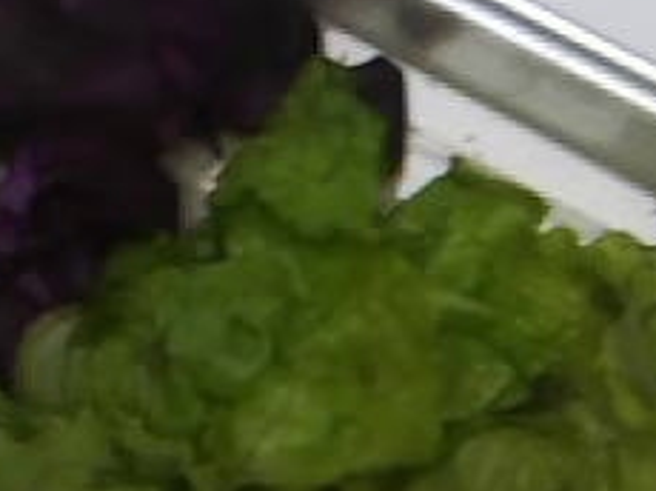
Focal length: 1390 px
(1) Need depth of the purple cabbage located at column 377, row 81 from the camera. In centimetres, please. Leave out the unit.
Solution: 21.4
